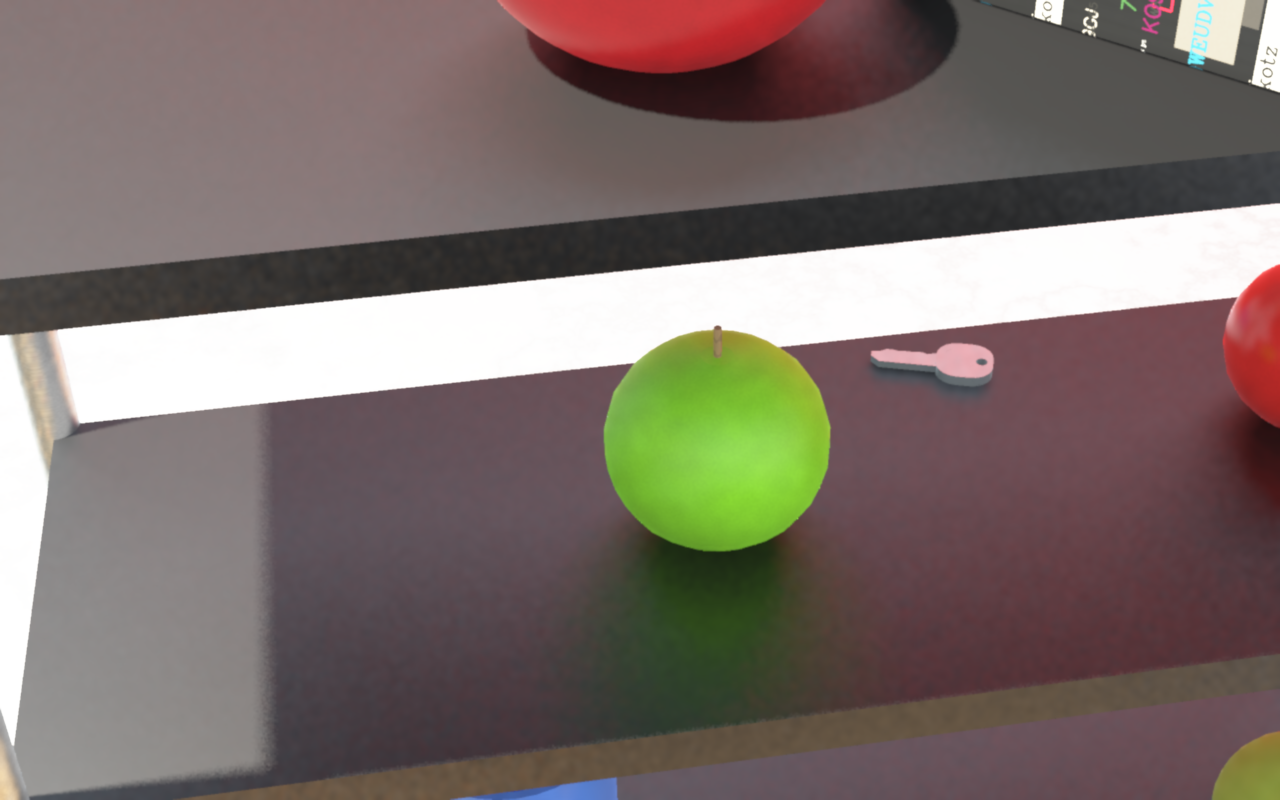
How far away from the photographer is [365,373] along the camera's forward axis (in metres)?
2.295

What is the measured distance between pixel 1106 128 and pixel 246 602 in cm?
29.0

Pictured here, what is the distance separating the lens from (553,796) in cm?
62.8

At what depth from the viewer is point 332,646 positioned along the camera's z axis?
1.869 feet

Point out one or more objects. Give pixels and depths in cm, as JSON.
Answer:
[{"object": "key", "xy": [943, 363], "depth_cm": 67.0}]

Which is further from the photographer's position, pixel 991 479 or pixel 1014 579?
pixel 991 479

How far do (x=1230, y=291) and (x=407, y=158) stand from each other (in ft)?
6.875

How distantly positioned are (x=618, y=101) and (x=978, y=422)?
0.223 meters

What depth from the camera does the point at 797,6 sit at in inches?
18.27

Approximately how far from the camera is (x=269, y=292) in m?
0.433

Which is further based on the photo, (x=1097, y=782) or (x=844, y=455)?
(x=1097, y=782)

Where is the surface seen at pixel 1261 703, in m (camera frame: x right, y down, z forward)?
(0.249, 0.122, 0.776)

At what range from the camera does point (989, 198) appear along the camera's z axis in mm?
448

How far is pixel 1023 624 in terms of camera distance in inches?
22.51

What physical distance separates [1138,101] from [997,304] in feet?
6.361

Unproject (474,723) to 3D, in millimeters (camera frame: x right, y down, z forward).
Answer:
(-47, 91, 544)

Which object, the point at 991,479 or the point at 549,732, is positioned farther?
the point at 991,479

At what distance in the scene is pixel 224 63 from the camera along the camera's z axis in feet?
1.635
